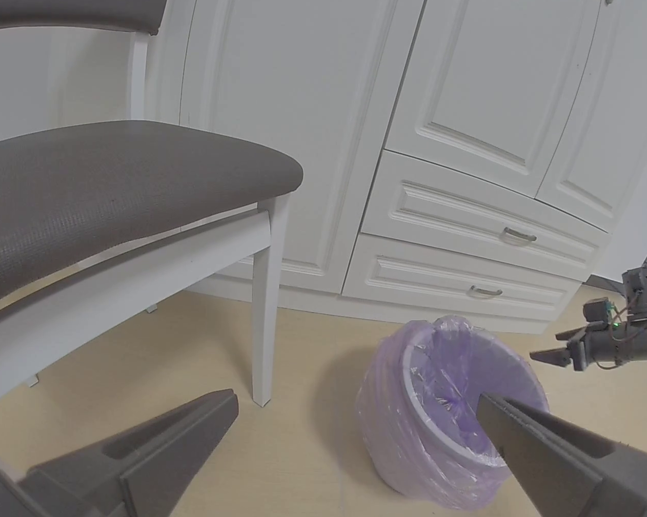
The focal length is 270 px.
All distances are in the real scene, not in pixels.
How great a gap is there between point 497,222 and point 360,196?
334 millimetres

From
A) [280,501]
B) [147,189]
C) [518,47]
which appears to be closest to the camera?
[147,189]

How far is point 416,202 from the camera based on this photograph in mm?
533

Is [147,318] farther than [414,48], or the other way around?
[147,318]

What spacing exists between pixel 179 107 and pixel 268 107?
178 millimetres

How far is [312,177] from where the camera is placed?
0.52 m

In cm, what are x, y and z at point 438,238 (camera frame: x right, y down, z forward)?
(26.3, -4.7, 57.4)

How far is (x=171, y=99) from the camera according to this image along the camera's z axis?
0.44 meters

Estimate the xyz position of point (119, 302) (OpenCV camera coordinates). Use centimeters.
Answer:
(-13.3, 2.7, 14.9)

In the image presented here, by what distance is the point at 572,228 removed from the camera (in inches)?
21.03

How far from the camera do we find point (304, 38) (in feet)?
1.26

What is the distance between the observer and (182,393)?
0.45m

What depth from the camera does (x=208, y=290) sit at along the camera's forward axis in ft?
2.25

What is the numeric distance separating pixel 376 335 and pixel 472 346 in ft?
1.08

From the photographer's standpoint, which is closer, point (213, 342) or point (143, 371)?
point (143, 371)

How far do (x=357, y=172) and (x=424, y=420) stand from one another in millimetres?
438

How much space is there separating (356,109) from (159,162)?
0.38 meters

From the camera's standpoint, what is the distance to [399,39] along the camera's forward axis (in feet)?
1.23

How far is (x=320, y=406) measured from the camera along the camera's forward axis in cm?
48.1

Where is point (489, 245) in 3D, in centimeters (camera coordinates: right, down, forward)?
(40.6, -3.4, 57.6)

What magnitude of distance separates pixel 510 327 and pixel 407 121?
28.96 inches

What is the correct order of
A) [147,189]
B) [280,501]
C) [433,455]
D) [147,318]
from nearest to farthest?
[147,189]
[433,455]
[280,501]
[147,318]

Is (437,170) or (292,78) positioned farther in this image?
(437,170)
